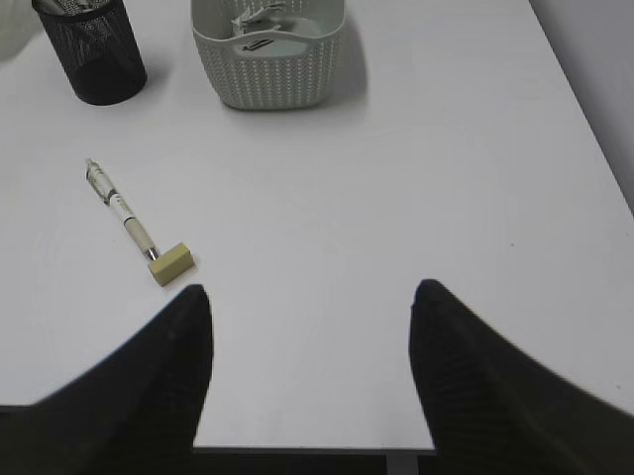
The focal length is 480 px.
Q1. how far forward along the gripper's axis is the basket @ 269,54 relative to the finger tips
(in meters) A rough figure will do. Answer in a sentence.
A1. In the pointing direction, the distance still to close between the jaws and the basket @ 269,54 is 0.36 m.

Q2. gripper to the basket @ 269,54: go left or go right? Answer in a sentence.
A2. The lateral correction needed for the basket @ 269,54 is to the left.

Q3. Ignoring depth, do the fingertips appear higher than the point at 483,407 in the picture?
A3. Yes.

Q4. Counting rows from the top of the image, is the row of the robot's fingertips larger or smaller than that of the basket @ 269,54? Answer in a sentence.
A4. The row number is larger for the robot's fingertips.

